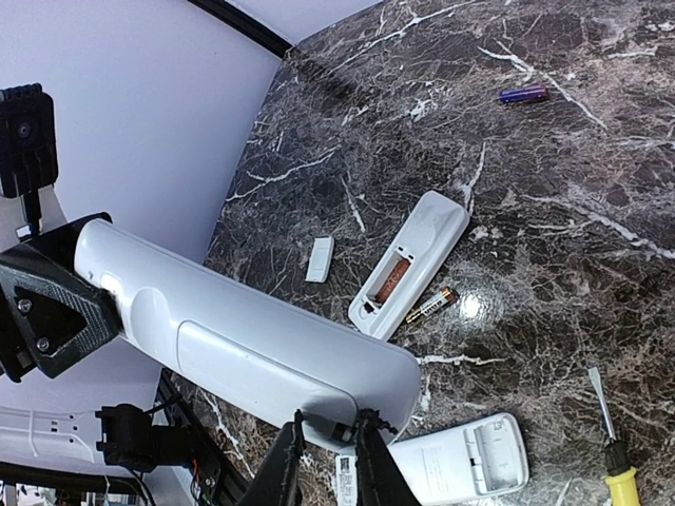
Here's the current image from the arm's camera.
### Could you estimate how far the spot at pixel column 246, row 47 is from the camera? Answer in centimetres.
Roughly 66.5 centimetres from the viewpoint.

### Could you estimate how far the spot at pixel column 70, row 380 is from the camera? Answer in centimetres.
Roughly 53.0 centimetres from the viewpoint.

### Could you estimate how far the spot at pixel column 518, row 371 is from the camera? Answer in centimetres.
Roughly 21.0 centimetres from the viewpoint.

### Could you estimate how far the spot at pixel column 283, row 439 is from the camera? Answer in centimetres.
Roughly 8.1 centimetres from the viewpoint.

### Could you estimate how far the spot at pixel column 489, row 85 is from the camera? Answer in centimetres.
Roughly 28.9 centimetres from the viewpoint.

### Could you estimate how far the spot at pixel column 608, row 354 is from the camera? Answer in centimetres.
Roughly 16.9 centimetres from the viewpoint.

